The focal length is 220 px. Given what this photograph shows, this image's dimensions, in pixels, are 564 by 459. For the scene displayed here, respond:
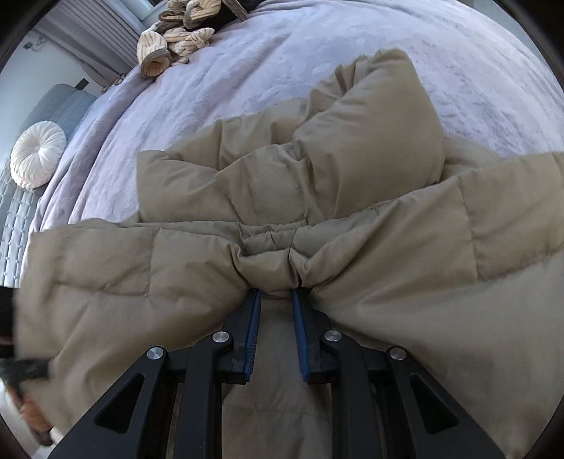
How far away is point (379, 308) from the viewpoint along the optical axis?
9.3cm

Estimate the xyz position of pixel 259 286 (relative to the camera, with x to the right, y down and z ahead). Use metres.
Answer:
(-0.009, 0.025, 0.118)

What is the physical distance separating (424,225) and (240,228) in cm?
10.5

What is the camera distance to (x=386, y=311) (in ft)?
0.30

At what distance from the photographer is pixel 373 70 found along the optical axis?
0.341 feet

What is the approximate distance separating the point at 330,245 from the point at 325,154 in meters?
0.05

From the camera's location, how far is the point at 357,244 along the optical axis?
0.10m

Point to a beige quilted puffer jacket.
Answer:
[352, 169]

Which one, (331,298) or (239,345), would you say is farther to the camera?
(331,298)

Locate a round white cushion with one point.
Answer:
[36, 159]

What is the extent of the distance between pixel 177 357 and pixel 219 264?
55 mm

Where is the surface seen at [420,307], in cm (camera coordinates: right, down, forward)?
(6.9, 3.2, 8.4)

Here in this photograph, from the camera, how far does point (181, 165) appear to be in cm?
15.9

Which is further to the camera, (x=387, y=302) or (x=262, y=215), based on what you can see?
(x=262, y=215)

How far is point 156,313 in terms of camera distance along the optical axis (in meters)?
0.10

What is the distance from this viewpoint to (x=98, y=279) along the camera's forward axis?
11.1 centimetres

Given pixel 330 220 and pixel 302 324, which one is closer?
pixel 302 324

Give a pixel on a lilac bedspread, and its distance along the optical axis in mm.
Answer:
(267,71), 231 mm

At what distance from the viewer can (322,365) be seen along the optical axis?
0.213 feet

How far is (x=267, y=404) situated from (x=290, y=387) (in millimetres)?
19
